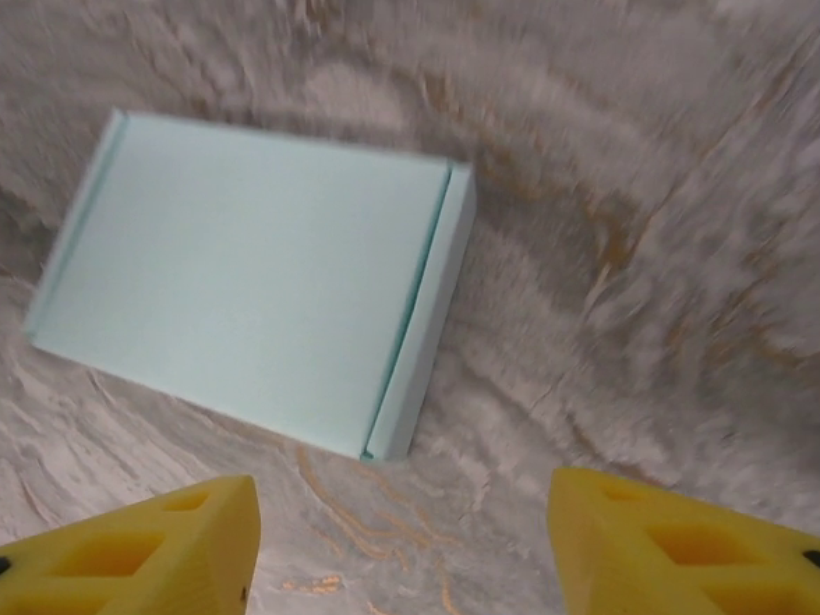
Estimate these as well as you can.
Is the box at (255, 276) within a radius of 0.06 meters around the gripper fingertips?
Nope
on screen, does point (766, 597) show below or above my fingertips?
Below
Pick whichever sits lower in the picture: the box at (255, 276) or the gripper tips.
The gripper tips
